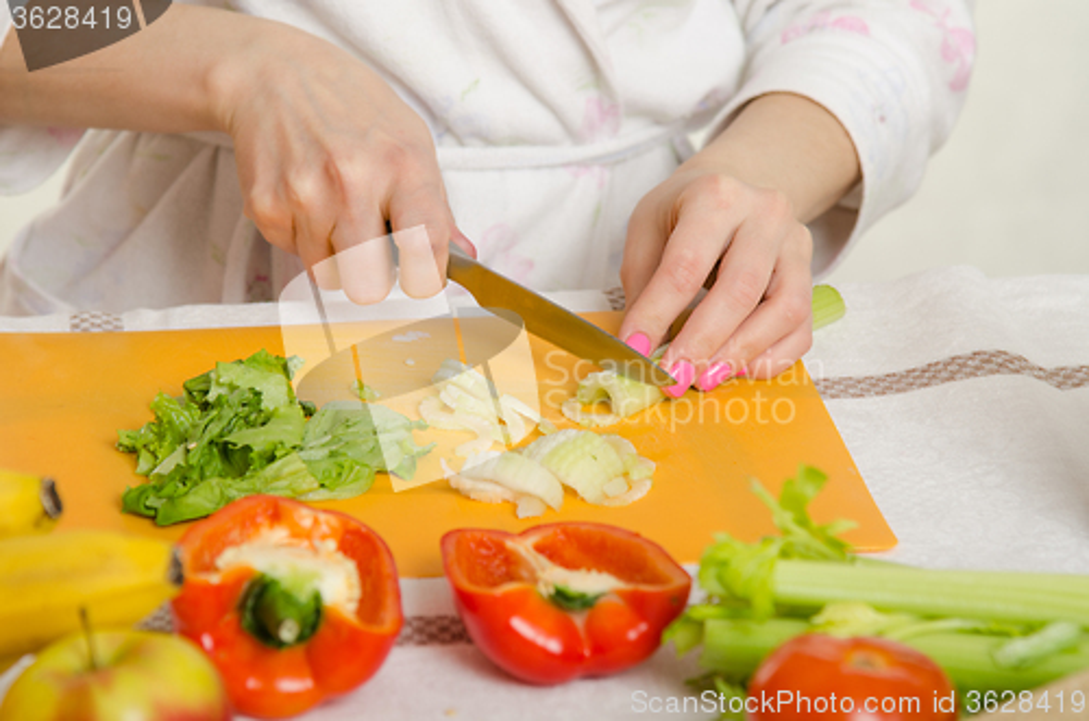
Relative to the camera, the kitchen knife sits at a depth of 24.0 inches.
The green lettuce leaf has a depth from the camera of 21.4 inches.
The distance separating the kitchen knife near (x=554, y=321) and the green lettuce leaf near (x=258, y=443) is roughly 5.6 inches.
